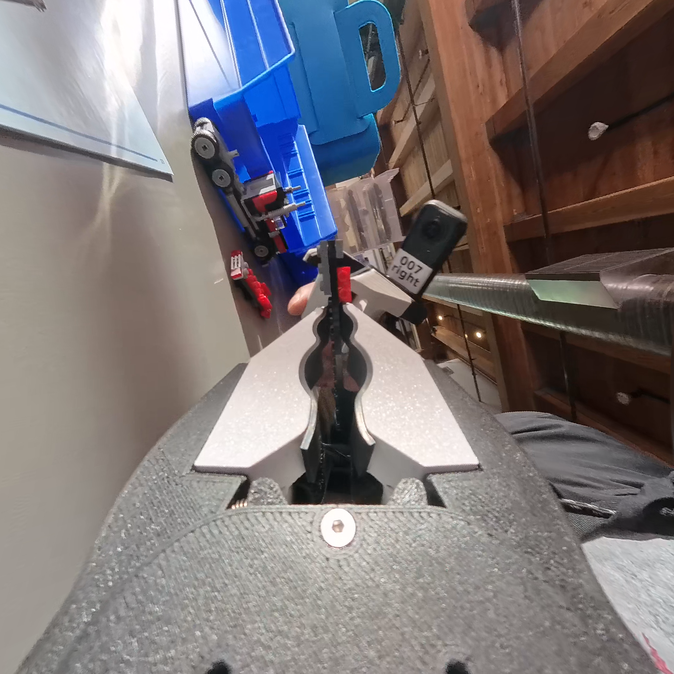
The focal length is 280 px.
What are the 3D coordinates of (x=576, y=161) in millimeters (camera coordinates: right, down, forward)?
(2308, -1690, 2720)

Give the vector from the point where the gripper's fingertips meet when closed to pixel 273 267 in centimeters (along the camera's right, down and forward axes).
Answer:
(-9.1, -8.3, 25.3)

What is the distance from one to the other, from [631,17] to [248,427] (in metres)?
3.246

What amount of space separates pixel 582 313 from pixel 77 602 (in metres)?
2.644

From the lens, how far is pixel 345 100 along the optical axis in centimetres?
58.8

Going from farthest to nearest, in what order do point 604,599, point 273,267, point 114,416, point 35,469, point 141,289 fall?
1. point 273,267
2. point 141,289
3. point 114,416
4. point 35,469
5. point 604,599

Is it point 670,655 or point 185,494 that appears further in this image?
point 670,655

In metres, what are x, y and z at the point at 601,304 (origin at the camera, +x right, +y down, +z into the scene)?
(1.676, -0.208, 1.792)

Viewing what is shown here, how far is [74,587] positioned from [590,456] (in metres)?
0.365

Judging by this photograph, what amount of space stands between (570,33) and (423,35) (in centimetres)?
278.5

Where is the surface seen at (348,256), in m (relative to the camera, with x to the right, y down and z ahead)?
(0.007, -0.053, 0.188)

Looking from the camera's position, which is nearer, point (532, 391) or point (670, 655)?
point (670, 655)

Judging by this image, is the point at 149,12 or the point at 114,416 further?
the point at 149,12

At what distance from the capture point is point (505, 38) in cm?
313.3

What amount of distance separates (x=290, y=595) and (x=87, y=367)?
0.293ft

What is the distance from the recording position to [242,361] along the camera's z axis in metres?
0.203

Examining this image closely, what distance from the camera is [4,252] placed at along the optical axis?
0.246 feet

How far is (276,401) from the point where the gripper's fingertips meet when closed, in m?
0.081

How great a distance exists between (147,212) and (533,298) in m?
3.003

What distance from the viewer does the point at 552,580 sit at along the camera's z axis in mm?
47

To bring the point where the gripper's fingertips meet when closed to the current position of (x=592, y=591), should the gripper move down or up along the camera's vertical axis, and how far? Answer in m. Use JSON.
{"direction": "down", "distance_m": 0.058}

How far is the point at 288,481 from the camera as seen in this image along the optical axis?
74 mm

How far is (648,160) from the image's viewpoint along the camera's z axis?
2173mm

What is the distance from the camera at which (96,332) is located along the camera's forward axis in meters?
0.095

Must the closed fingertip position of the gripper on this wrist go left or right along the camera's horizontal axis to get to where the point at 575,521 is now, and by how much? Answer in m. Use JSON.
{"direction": "right", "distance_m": 0.173}

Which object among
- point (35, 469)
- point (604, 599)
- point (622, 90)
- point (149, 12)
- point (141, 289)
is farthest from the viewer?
point (622, 90)

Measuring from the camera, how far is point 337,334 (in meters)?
0.137
